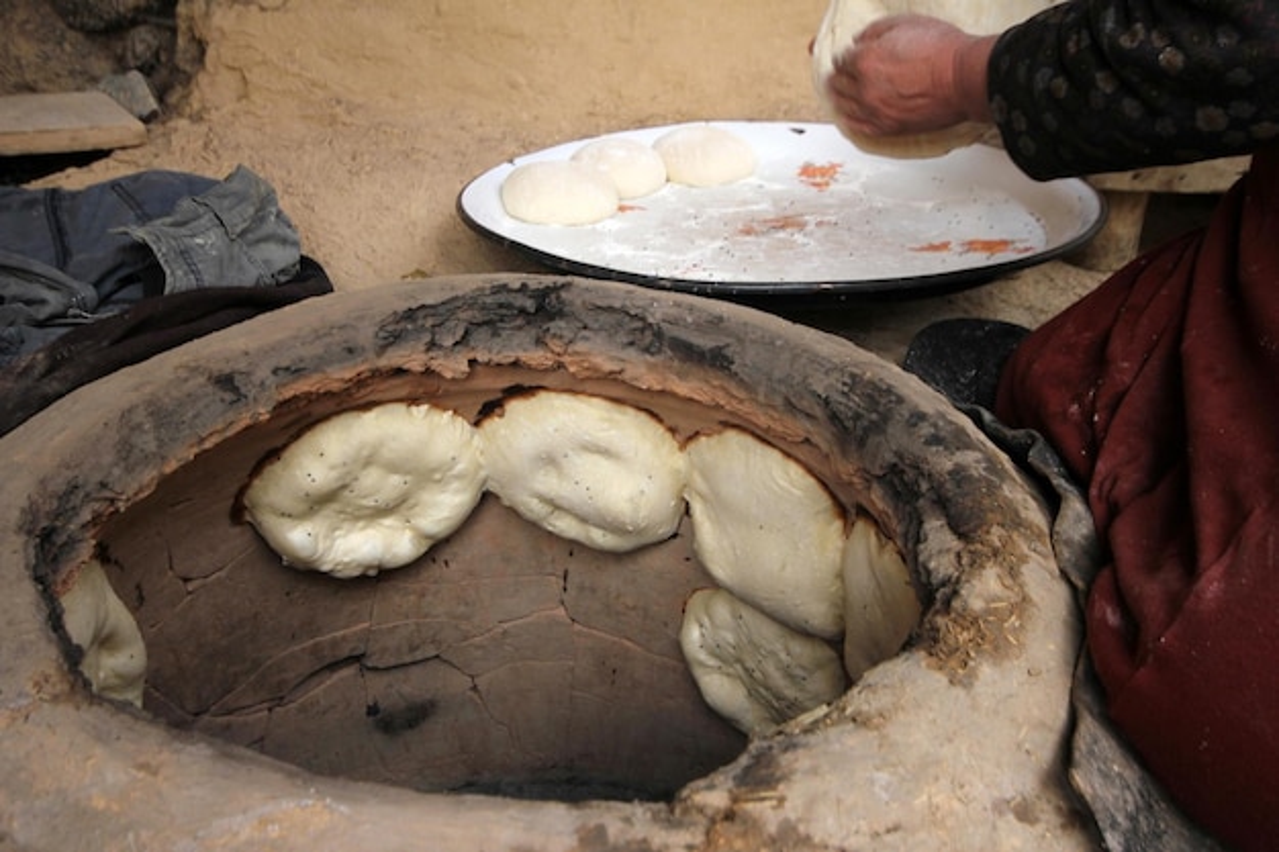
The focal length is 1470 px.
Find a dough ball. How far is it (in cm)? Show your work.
Pixel: (368, 489)
Opposite edges: (254, 526), (481, 452)
Span in the image = sqrt((481 - 254)^2 + (526 - 452)^2) = 239 px
True span ≈ 16.0 cm
Distance = focal length * true span / span in the image = 1470 * 16.0 / 239 = 98.4 cm
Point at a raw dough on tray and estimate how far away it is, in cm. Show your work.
Pixel: (558, 193)
Opposite edges: (501, 191), (618, 197)
Span in the image = sqrt((618 - 501)^2 + (197 - 191)^2) = 117 px
True span ≈ 11.2 cm
Distance = focal length * true span / span in the image = 1470 * 11.2 / 117 = 140.7 cm
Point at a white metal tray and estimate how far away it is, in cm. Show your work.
Pixel: (808, 221)
Opposite edges: (470, 221), (1102, 215)
Span in the image = sqrt((1102 - 470)^2 + (221 - 215)^2) = 632 px
True span ≈ 61.4 cm
Distance = focal length * true span / span in the image = 1470 * 61.4 / 632 = 142.8 cm
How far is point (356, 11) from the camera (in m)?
1.59
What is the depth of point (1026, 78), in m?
0.84
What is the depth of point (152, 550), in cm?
93.6
